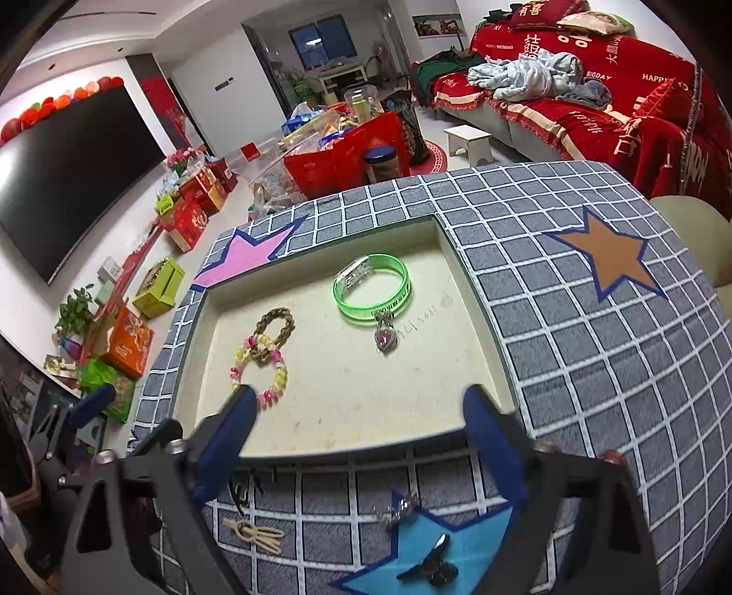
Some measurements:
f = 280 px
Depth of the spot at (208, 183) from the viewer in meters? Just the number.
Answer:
2.120
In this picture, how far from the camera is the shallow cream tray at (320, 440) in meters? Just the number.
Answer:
0.199
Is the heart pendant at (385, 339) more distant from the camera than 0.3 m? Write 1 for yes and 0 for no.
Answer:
0
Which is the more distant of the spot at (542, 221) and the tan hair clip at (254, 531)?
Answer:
spot at (542, 221)
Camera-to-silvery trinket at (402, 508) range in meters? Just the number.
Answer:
0.151
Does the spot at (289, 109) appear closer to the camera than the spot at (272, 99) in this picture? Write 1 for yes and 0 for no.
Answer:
0
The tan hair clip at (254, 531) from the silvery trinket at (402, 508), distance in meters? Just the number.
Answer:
0.120
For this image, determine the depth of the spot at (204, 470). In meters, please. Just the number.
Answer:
0.064
